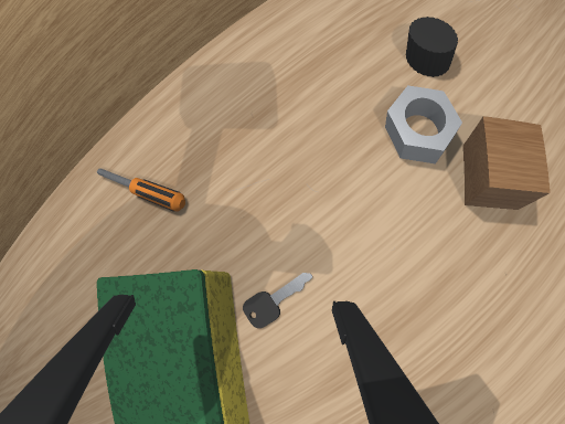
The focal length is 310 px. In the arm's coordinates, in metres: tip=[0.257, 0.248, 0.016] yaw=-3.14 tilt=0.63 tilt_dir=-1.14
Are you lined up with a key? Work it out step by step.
Key: at (270, 303)
Spot straight below the gripper: (284, 294)
Error right in the image ≈ -0.007 m
Error up in the image ≈ -0.005 m
Image right, in the arm's axes = (cos(yaw), sin(yaw)) = (cos(-3.14), sin(-3.14)) = (-1.000, -0.002)
Image up, in the arm's axes = (-sin(yaw), cos(yaw)) = (0.002, -1.000)
Move = error right * image right + error up * image up = -0.007 * (-1.000, -0.002) + (-0.005) * (0.002, -1.000) = (0.007, 0.005) m
New position = tip + move = (0.257, 0.248) + (0.007, 0.005) = (0.264, 0.253) m
Length of the move = sqrt(0.007^2 + 0.005^2) = 0.009 m
Lined up (within 0.02 m)? 0.009 < 0.02, so yes
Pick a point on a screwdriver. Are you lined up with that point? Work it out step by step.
Screwdriver: at (149, 191)
Spot straight below the gripper: (284, 294)
Error right in the image ≈ -0.090 m
Error up in the image ≈ 0.064 m
Image right, in the arm's axes = (cos(yaw), sin(yaw)) = (cos(-3.14), sin(-3.14)) = (-1.000, -0.002)
Image up, in the arm's axes = (-sin(yaw), cos(yaw)) = (0.002, -1.000)
Move = error right * image right + error up * image up = -0.090 * (-1.000, -0.002) + 0.064 * (0.002, -1.000) = (0.090, -0.064) m
New position = tip + move = (0.257, 0.248) + (0.090, -0.064) = (0.347, 0.184) m
Length of the move = sqrt(0.090^2 + (-0.064)^2) = 0.110 m
Lined up (within 0.02 m)? 0.110 >= 0.02, so no
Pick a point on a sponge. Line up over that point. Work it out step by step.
Sponge: at (178, 370)
Spot straight below the gripper: (284, 294)
Error right in the image ≈ -0.044 m
Error up in the image ≈ -0.040 m
Image right, in the arm's axes = (cos(yaw), sin(yaw)) = (cos(-3.14), sin(-3.14)) = (-1.000, -0.002)
Image up, in the arm's axes = (-sin(yaw), cos(yaw)) = (0.002, -1.000)
Move = error right * image right + error up * image up = -0.044 * (-1.000, -0.002) + (-0.040) * (0.002, -1.000) = (0.044, 0.040) m
New position = tip + move = (0.257, 0.248) + (0.044, 0.040) = (0.301, 0.288) m
Length of the move = sqrt(0.044^2 + 0.040^2) = 0.059 m
Lined up before the move (within 0.02 m)? 0.059 >= 0.02, so no
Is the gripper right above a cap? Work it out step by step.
Cap: at (430, 46)
Spot straight below the gripper: (284, 294)
Error right in the image ≈ 0.101 m
Error up in the image ≈ 0.138 m
Image right, in the arm's axes = (cos(yaw), sin(yaw)) = (cos(-3.14), sin(-3.14)) = (-1.000, -0.002)
Image up, in the arm's axes = (-sin(yaw), cos(yaw)) = (0.002, -1.000)
Move = error right * image right + error up * image up = 0.101 * (-1.000, -0.002) + 0.138 * (0.002, -1.000) = (-0.101, -0.138) m
New position = tip + move = (0.257, 0.248) + (-0.101, -0.138) = (0.156, 0.110) m
Length of the move = sqrt((-0.101)^2 + (-0.138)^2) = 0.171 m
Lined up (within 0.02 m)? 0.171 >= 0.02, so no
